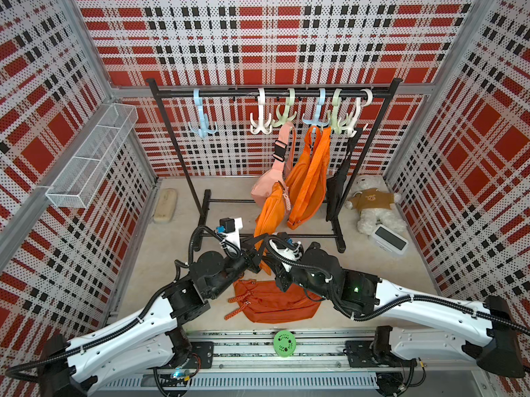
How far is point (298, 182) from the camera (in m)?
0.872
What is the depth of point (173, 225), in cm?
107.7
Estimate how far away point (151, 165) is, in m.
1.216
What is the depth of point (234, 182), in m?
1.286
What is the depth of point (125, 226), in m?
1.033
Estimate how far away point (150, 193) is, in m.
1.239
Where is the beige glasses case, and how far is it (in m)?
(166, 203), 1.089 m
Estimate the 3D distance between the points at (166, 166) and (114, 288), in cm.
58.8
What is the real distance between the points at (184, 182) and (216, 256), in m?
0.460
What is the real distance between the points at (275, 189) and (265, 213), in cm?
7.7
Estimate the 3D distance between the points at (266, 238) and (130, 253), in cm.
66.0
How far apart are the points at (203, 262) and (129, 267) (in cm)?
61.1
